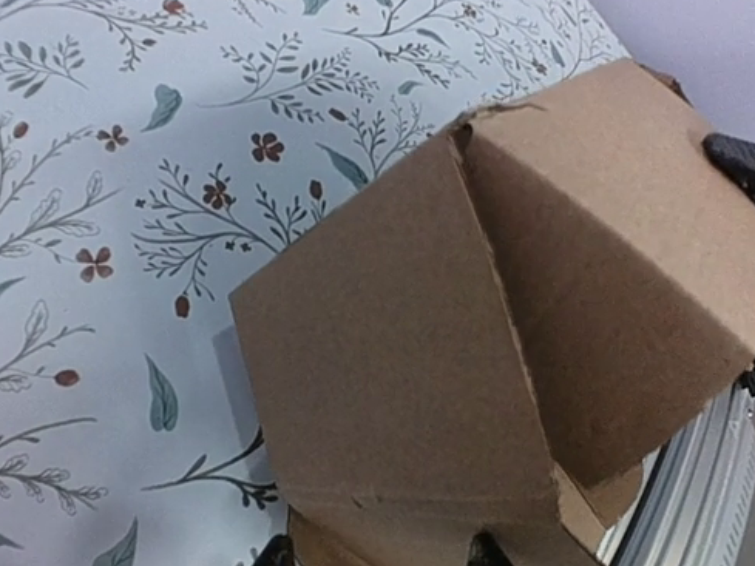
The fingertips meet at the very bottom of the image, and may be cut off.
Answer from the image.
In which lateral direction, left or right, does the box at (x=473, y=350) sit relative to the gripper? Answer in a sentence.

Pretty sure it's right.

How far vertically does the box at (x=473, y=350) sit from the gripper's forward line, in the gripper's own frame? Tell me briefly.

Target offset 1.6 inches up.

What forward advance puts the fingertips level with the box at (x=473, y=350)? Tell me briefly.

Something like 0.6 inches.

